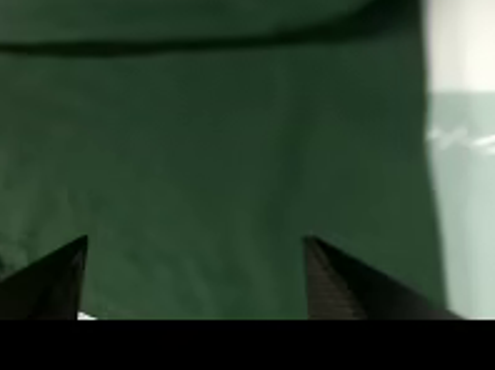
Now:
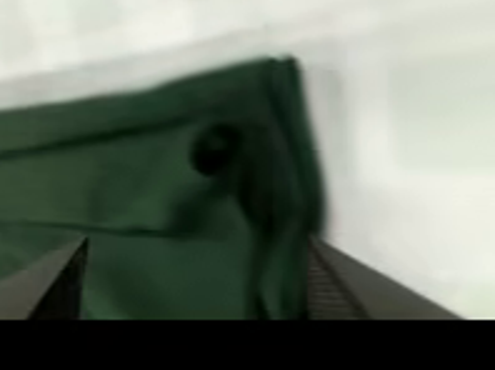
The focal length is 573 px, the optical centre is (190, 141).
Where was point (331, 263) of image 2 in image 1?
on the gripper
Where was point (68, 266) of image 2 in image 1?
on the gripper
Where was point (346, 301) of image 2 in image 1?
on the gripper
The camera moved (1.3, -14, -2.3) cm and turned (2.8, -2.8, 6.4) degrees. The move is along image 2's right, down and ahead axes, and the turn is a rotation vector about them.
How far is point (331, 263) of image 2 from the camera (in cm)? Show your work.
In image 1: it moves with the camera, so can't triangulate
Depth ≈ 16.8 cm
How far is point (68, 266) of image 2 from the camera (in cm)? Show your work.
In image 1: it moves with the camera, so can't triangulate
Depth ≈ 17.0 cm
